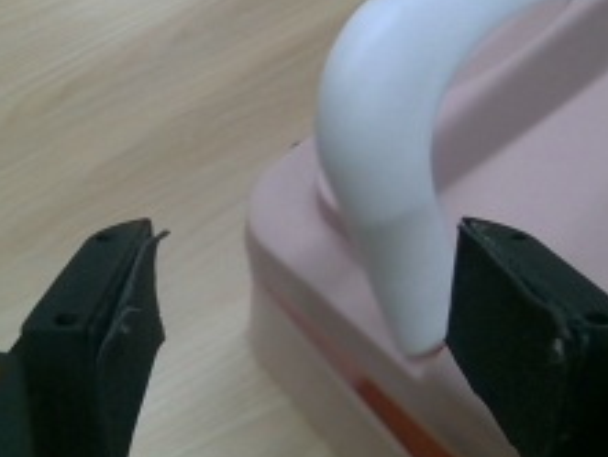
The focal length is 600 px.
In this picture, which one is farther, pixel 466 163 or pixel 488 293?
pixel 466 163

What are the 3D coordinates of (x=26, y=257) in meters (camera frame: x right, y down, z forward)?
(-0.153, 0.016, 0.316)

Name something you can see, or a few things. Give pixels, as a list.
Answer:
- handle leg (400,238)

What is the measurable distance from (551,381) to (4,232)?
31.2 cm

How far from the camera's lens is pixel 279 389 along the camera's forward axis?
0.31 m

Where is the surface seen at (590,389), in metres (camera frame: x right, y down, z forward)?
(0.034, 0.019, 0.075)

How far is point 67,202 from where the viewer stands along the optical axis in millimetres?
331

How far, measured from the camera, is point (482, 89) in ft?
0.67

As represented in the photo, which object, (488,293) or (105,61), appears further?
(105,61)

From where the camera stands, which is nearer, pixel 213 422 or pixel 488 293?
pixel 488 293

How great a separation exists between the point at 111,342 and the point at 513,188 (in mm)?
146

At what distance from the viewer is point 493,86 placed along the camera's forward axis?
20.3 centimetres

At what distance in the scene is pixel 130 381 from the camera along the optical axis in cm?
8.4

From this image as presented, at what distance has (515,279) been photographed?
0.09 meters

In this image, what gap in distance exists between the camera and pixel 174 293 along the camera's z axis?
0.32 m

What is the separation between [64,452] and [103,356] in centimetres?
1.3

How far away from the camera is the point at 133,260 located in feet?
0.29

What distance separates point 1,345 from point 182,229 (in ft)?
0.37
